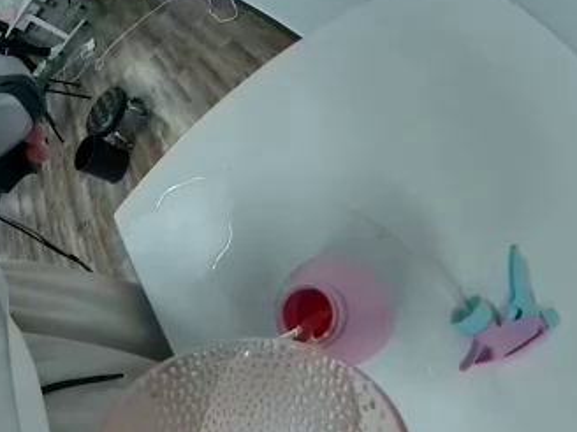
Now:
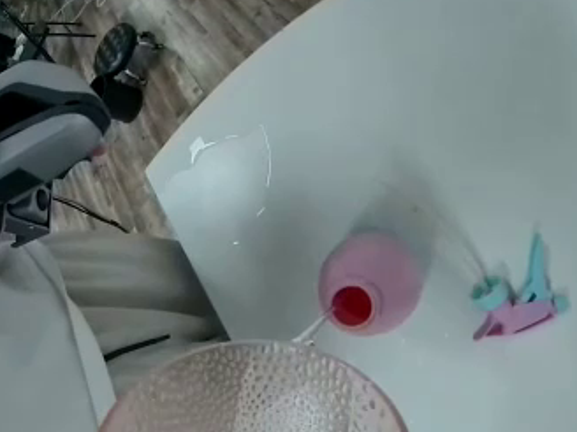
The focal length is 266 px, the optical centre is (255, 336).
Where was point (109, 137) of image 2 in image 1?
[95, 194]
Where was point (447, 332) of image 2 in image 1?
[431, 367]
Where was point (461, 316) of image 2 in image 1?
[444, 347]
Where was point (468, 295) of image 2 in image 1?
[448, 320]
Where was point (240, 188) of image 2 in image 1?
[204, 227]
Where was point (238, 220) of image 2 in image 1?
[201, 259]
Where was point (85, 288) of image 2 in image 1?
[36, 317]
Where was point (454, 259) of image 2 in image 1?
[429, 282]
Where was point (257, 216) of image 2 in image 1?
[221, 255]
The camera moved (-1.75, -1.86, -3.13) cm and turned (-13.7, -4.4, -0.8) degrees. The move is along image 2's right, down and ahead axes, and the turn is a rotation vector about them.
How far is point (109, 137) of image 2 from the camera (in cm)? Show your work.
Same point in image 1: (95, 194)
Lens distortion: too large to triangulate
Depth by eye ≈ 138.2 cm
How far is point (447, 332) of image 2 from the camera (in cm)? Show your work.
Same point in image 1: (431, 367)
Lens distortion: too large to triangulate
Depth by eye ≈ 22.7 cm
